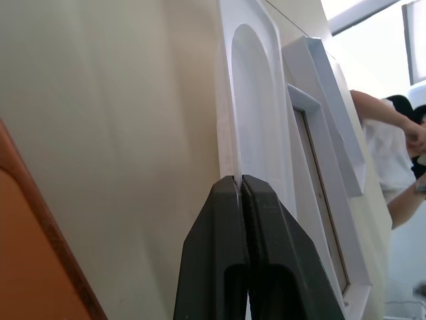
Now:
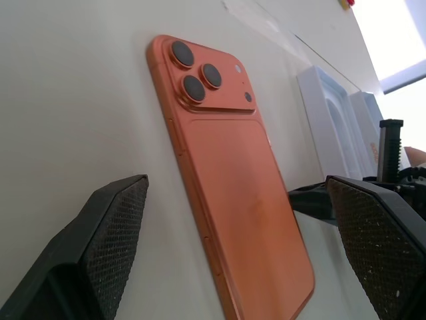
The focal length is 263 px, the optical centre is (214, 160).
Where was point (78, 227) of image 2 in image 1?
on the gripper
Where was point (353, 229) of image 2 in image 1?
on the gripper
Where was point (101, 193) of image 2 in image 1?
on the gripper
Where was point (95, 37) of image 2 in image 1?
out of view
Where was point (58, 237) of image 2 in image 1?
on the gripper
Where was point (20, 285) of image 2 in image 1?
on the gripper
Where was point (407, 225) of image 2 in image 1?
on the gripper
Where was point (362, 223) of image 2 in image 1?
on the gripper
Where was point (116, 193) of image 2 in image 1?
on the gripper
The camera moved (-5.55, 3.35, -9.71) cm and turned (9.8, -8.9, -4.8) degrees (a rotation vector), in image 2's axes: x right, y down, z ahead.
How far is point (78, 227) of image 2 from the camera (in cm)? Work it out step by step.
Same point in image 1: it moves with the camera, so can't triangulate
Depth ≈ 6.2 cm
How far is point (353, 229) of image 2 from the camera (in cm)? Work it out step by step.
Same point in image 1: it moves with the camera, so can't triangulate
Depth ≈ 8.2 cm
